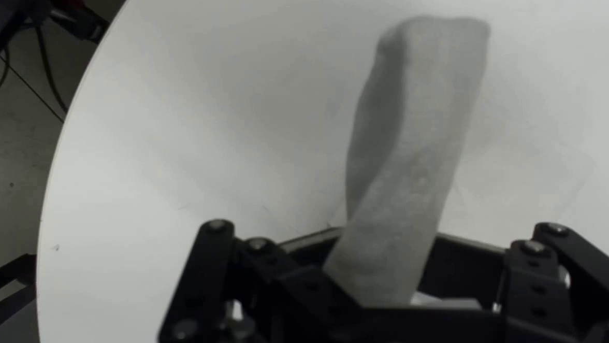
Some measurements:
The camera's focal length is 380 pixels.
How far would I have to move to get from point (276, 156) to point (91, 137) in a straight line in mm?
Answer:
153
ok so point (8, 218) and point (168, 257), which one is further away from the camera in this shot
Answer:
point (8, 218)
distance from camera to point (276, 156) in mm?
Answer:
320
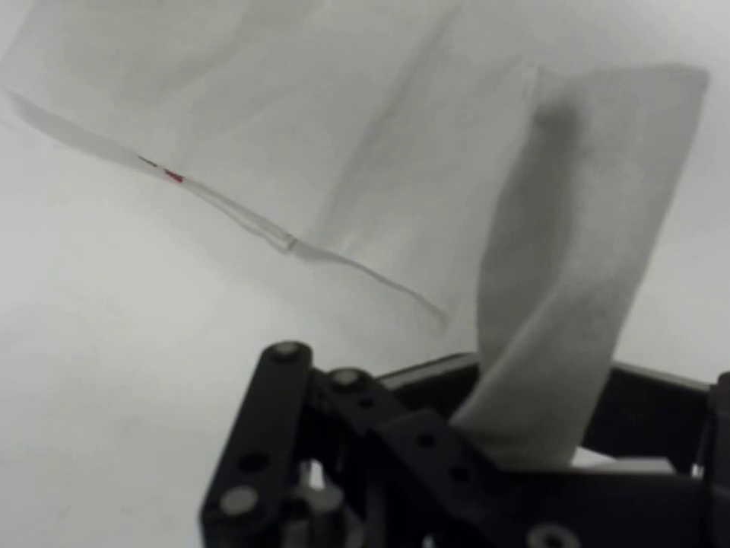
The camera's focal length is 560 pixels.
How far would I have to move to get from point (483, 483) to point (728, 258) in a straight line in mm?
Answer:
343
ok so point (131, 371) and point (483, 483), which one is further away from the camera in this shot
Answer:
point (131, 371)
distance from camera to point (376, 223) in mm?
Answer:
316
